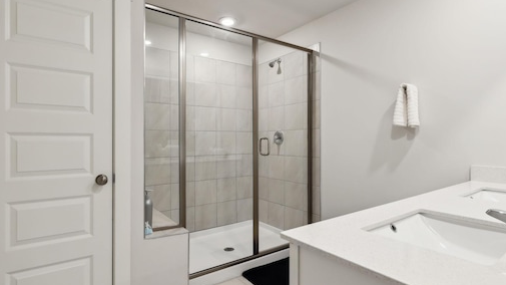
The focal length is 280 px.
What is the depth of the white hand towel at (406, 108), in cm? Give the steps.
Edges: (406, 83), (406, 127)
Physical size ≈ 34.7 cm
Size in the image = 127 − 83 = 44 px
Distance = focal length × physical size ÷ size in the image = 280 × 34.7 ÷ 44 = 220.8 cm
